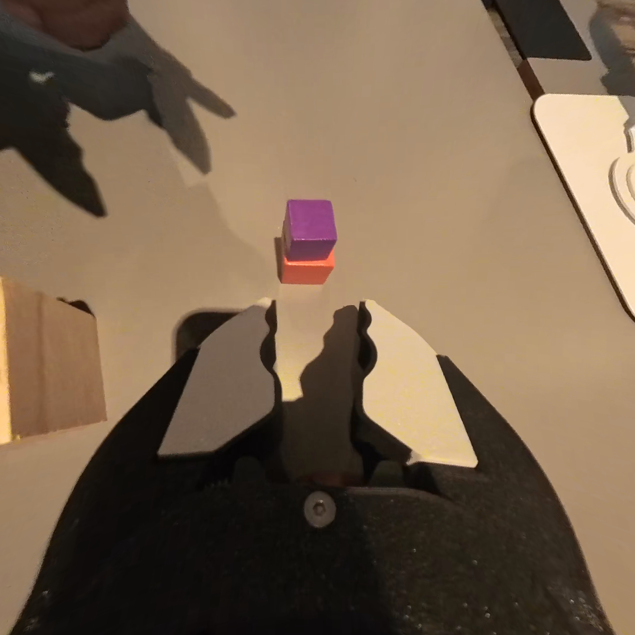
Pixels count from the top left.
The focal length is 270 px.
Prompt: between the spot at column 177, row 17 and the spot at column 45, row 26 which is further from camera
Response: That would be the spot at column 177, row 17.

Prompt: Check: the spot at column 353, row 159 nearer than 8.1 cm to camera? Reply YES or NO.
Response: NO

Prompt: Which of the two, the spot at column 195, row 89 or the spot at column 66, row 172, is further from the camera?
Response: That's the spot at column 195, row 89.

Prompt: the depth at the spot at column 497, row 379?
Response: Around 16.9 cm.

